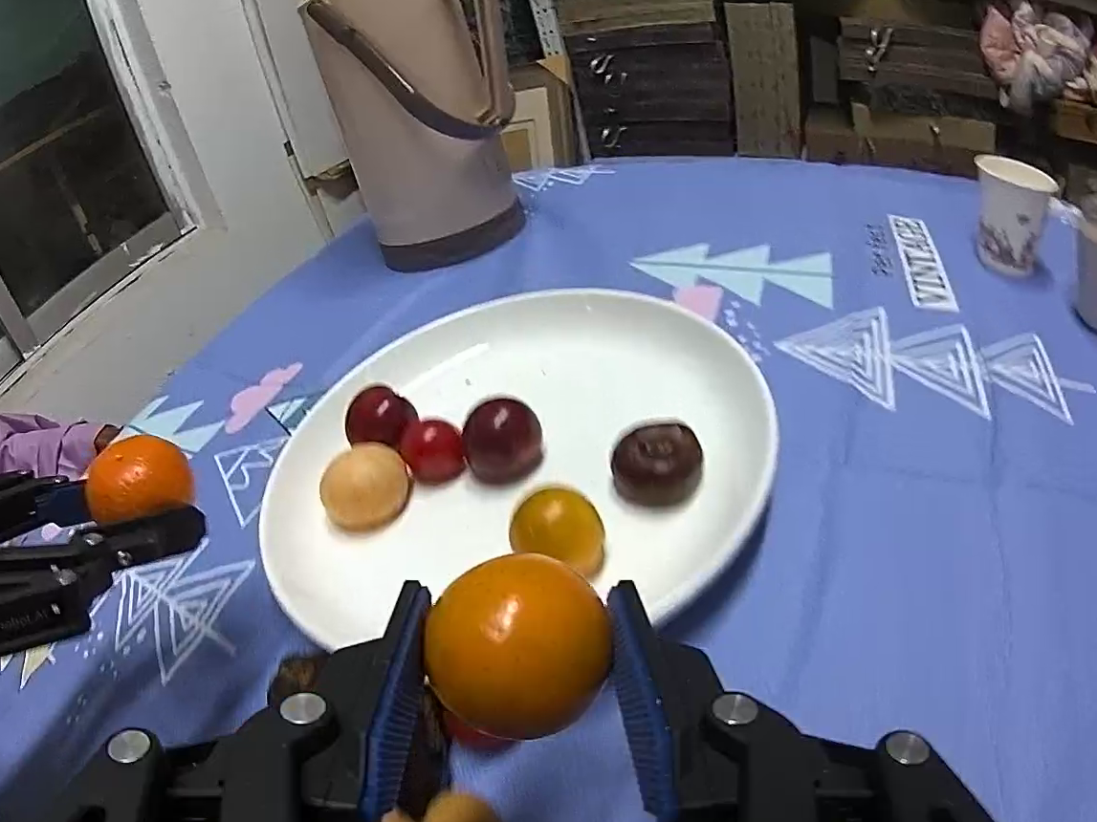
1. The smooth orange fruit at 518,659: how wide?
3.7 cm
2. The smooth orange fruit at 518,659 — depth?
10.0 cm
